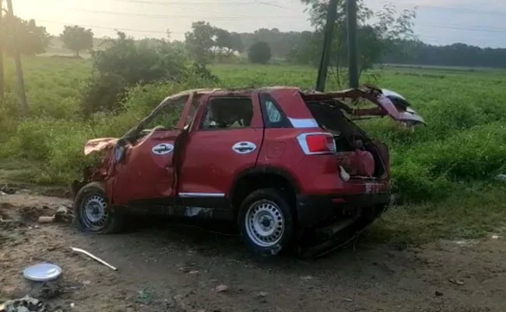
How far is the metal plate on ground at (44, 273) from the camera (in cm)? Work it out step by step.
Opposite edges: (22, 274), (62, 270)
True size ≈ 38.2 cm
Size in the image = √((62 − 22)² + (274 − 270)²) = 40 px
Focal length ≈ 630 px
Distance from the camera = focal length × true size / size in the image = 630 × 38.2 / 40 = 601.6 cm
